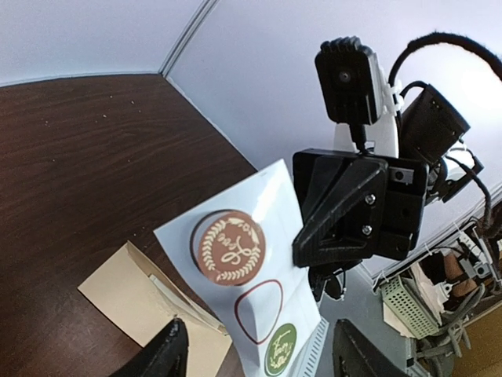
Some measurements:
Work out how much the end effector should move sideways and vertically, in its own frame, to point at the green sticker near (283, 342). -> You'd move 12mm to the right and 34mm down.
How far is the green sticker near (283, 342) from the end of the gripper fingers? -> Looks like 41mm.
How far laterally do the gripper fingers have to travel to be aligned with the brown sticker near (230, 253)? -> Just about 11mm to the left.
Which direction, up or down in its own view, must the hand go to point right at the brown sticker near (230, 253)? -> Camera frame says up.
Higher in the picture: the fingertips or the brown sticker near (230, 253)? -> The brown sticker near (230, 253) is higher in the picture.
